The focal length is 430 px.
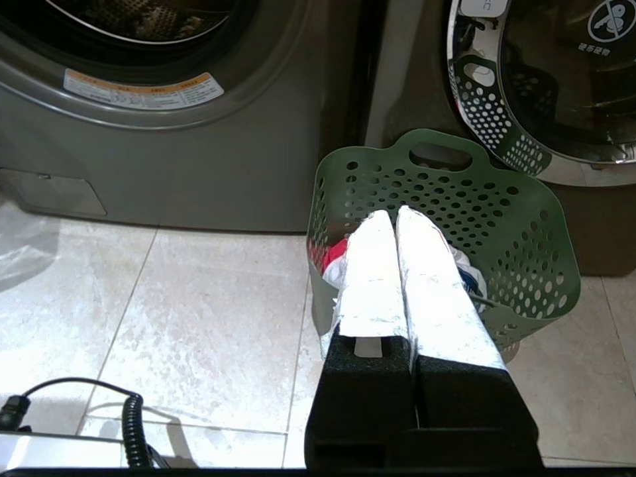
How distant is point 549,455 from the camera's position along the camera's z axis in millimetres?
731

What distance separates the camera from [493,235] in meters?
0.80

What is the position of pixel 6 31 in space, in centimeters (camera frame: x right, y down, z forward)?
(-43.2, -29.0, 64.7)

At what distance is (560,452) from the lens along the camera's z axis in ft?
2.41

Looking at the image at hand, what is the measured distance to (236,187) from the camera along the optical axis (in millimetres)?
844

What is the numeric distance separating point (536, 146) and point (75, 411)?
2.828 feet

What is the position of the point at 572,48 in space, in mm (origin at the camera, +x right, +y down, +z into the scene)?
(329, -246, 527)

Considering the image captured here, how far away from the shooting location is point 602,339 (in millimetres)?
854

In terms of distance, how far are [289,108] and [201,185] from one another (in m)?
0.25

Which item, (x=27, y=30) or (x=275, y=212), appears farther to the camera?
(x=275, y=212)

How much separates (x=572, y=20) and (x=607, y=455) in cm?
73.7

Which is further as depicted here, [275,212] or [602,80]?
[275,212]

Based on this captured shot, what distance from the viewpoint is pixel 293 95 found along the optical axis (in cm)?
67.2

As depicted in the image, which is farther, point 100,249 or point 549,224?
point 100,249

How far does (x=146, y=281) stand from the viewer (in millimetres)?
893

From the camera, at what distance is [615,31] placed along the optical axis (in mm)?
498

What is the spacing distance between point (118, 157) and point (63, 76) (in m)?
0.14
